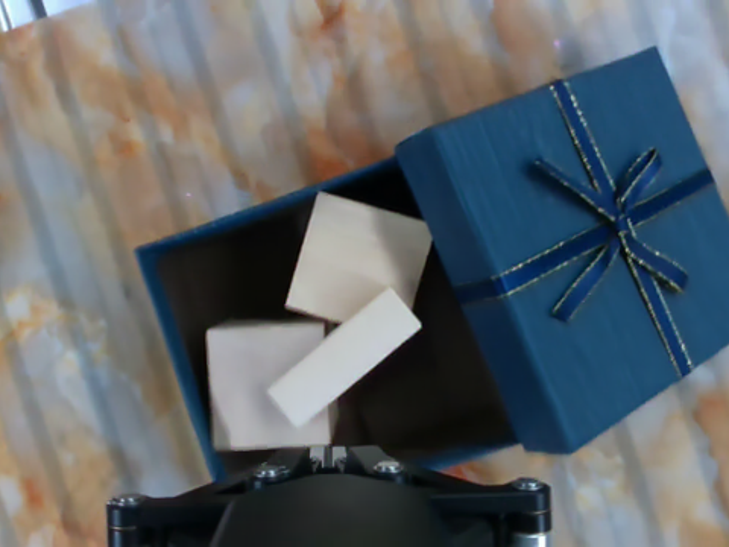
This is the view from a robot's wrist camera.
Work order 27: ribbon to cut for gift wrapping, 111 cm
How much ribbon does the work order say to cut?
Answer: The work order says to cut 111 cm of ribbon.
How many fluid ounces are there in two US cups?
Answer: Two US cups hold 16 US fluid ounces.
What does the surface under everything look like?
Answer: It has a marbled pattern in cream, grey and rusty orange, crossed by soft stripes of light and shadow.
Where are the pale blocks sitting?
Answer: They are inside the open, dark-lined part of the gift box.
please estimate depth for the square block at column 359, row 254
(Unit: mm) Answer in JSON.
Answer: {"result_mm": 335}
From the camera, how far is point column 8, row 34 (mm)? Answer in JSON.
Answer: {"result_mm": 394}
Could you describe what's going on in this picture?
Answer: A partly open gift box lies on a marble-patterned surface, with pale blocks visible in it. Its ribboned cover is pushed to one side, and part of a black gripper shows at the bottom of the view.
